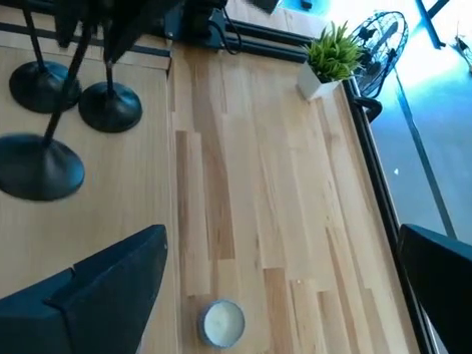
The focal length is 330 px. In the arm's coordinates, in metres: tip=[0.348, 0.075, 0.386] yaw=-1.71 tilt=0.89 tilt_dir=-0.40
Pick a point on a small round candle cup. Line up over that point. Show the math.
Small round candle cup: pixel (222, 321)
Spot straight below the gripper: (176, 324)
Offset right in the picture ≈ 0.060 m
Offset up in the picture ≈ 0.004 m
Picture right, in the arm's axes = (cos(yaw), sin(yaw)) = (cos(-1.71), sin(-1.71)) = (-0.139, -0.990)
Picture up, in the arm's axes = (-sin(yaw), cos(yaw)) = (0.990, -0.139)
Move = offset right × picture right + offset up × picture up = 0.060 × (-0.139, -0.990) + 0.004 × (0.990, -0.139) = (-0.004, -0.060) m
Goal = tip + move = (0.348, 0.075) + (-0.004, -0.060) = (0.344, 0.015) m
Distance to move = √((-0.004)² + (-0.060)²) = 0.060 m
Lined up before moving (within 0.02 m)? 0.060 ≥ 0.02, so no
